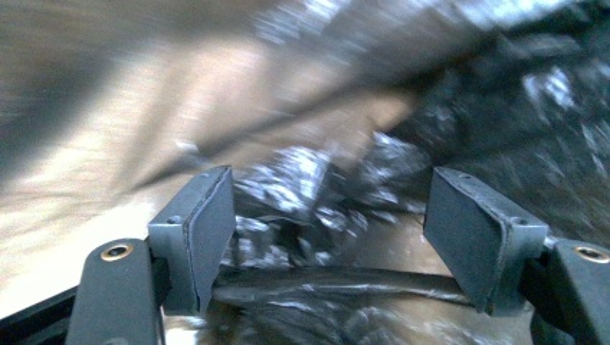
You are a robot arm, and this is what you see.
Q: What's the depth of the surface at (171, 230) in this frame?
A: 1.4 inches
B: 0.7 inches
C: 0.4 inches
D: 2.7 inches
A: D
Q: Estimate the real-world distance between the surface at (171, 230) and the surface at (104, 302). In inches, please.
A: 0.8 inches
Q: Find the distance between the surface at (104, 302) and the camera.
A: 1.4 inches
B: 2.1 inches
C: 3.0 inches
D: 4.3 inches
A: B
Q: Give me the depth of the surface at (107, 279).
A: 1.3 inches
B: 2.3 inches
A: B
